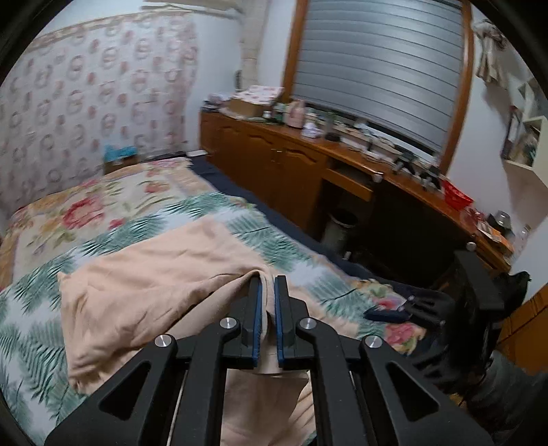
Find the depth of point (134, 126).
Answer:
It's 4.6 ft away.
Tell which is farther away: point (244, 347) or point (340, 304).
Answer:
Point (340, 304).
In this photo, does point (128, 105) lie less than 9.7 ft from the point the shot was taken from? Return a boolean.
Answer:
true
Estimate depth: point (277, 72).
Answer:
About 4.8 ft from the camera.
